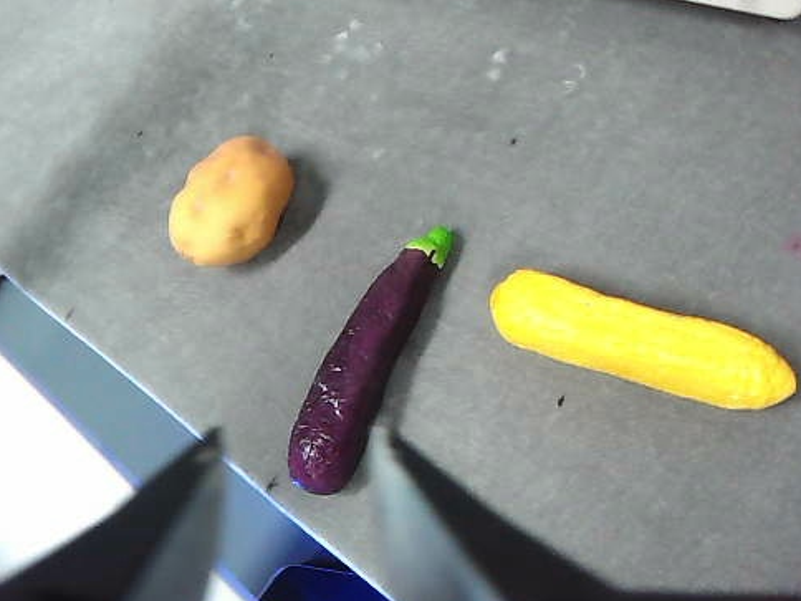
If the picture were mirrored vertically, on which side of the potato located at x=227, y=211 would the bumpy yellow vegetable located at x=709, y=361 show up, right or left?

Right

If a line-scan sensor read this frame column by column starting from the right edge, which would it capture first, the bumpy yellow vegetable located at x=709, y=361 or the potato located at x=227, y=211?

The bumpy yellow vegetable

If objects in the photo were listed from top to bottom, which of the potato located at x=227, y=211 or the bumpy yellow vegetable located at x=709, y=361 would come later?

The bumpy yellow vegetable

